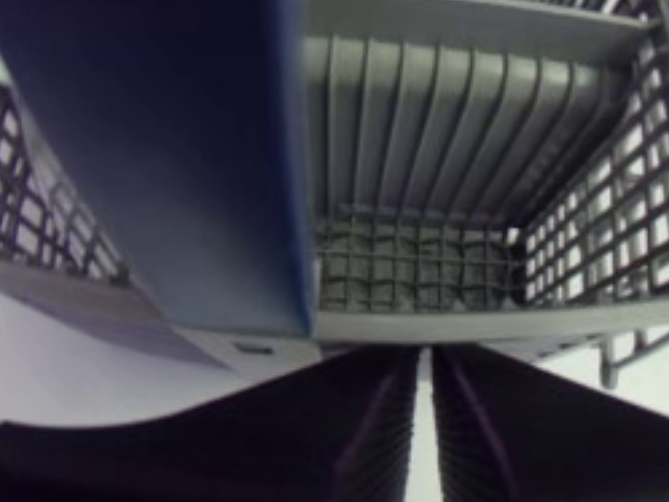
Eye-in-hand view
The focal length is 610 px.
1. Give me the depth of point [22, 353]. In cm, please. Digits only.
19.1
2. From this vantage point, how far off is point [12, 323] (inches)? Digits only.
7.6
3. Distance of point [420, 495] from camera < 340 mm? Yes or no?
yes
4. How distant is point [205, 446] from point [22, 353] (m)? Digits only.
0.166
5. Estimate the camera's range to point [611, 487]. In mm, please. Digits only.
42
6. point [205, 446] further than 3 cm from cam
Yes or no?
yes
